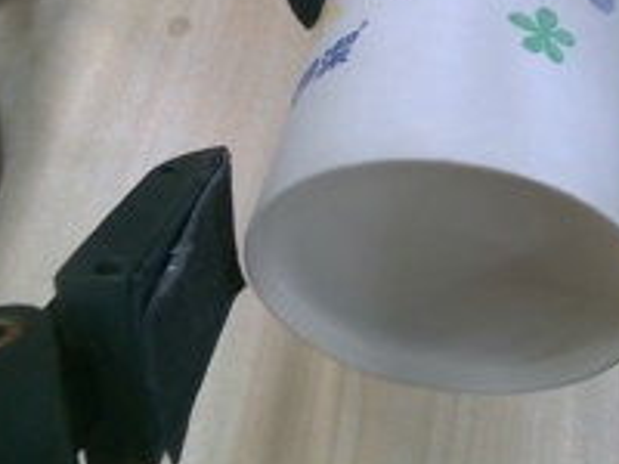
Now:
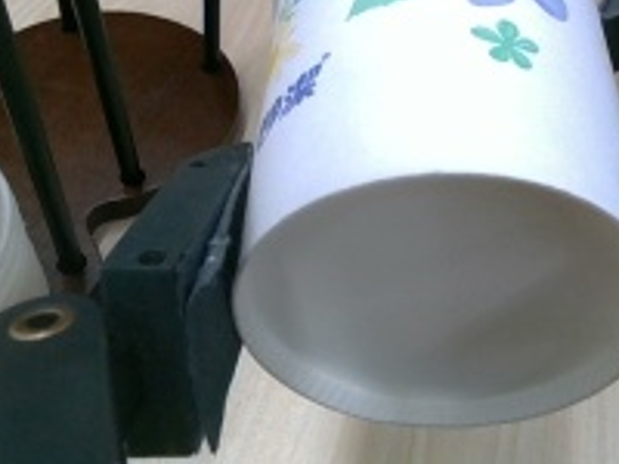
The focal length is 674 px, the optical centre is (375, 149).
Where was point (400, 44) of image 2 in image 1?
moved
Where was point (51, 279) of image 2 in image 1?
out of view
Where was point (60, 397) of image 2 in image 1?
on the gripper
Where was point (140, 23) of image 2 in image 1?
out of view
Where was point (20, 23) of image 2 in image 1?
out of view
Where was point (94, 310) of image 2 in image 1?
on the gripper
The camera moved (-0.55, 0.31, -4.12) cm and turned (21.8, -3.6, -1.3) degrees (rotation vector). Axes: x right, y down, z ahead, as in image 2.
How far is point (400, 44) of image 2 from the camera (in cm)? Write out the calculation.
In image 1: it moved, so can't triangulate
Depth by eye: about 7.4 cm
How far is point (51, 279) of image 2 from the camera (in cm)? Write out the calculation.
In image 1: out of view, so can't triangulate
Depth by eye: about 20.4 cm
